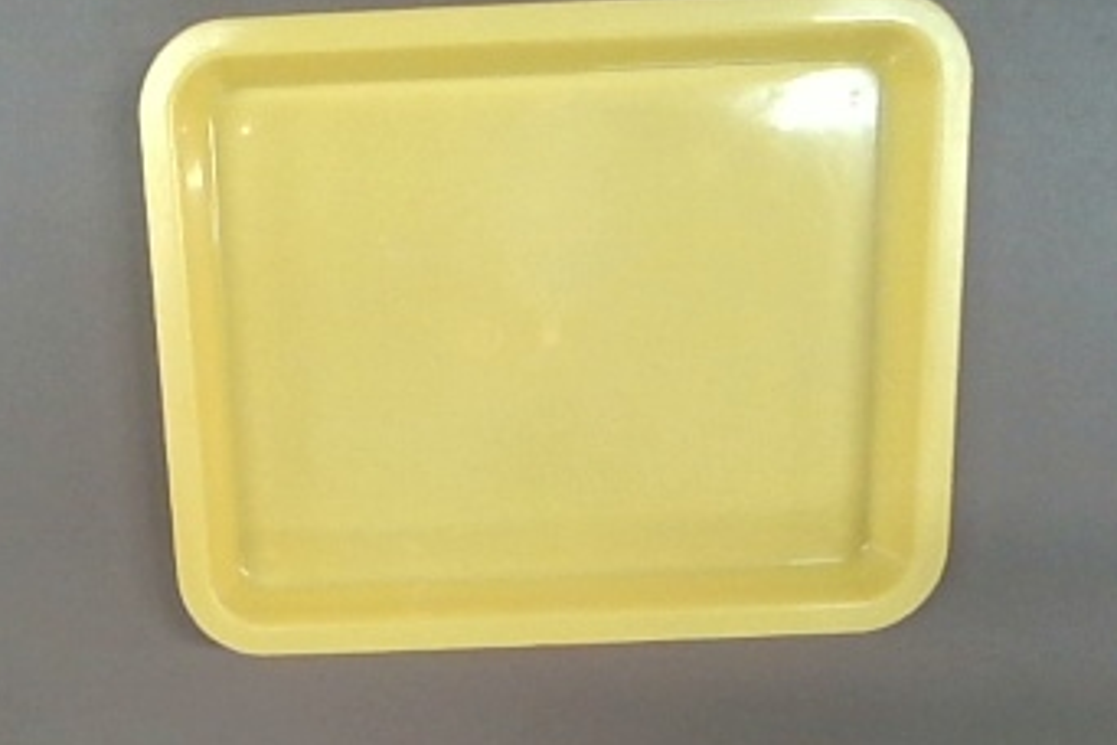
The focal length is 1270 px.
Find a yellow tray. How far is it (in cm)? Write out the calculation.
Location: (191, 325)
Endpoints: (157, 341), (960, 307)
Size in the image = √((960 - 157)² + (341 - 307)²) = 804 px
Real size ≈ 33.3 cm
Depth = focal length · real size / size in the image = 1270 · 33.3 / 804 = 52.6 cm
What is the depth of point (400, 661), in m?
0.58
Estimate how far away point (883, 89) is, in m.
0.52
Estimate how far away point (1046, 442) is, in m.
0.56
